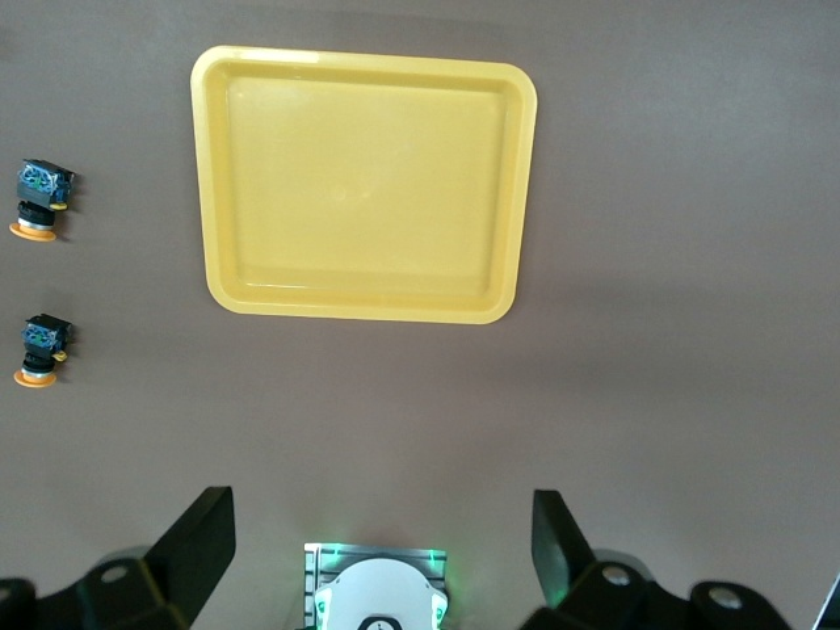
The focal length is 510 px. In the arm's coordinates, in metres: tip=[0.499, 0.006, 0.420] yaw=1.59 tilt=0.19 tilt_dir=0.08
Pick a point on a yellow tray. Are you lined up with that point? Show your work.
Yellow tray: at (362, 177)
Spot straight below the gripper: (405, 257)
Offset right in the picture ≈ -0.043 m
Offset up in the picture ≈ 0.086 m
Picture right, in the arm's axes = (cos(yaw), sin(yaw)) = (cos(1.59), sin(1.59)) = (-0.019, 1.000)
Picture up, in the arm's axes = (-sin(yaw), cos(yaw)) = (-1.000, -0.019)
Move = offset right × picture right + offset up × picture up = -0.043 × (-0.019, 1.000) + 0.086 × (-1.000, -0.019) = (-0.085, -0.045) m
Target = tip + move = (0.499, 0.006) + (-0.085, -0.045) = (0.414, -0.039) m
Distance to move = √((-0.085)² + (-0.045)²) = 0.096 m
Lined up (within 0.02 m)? 0.096 ≥ 0.02, so no
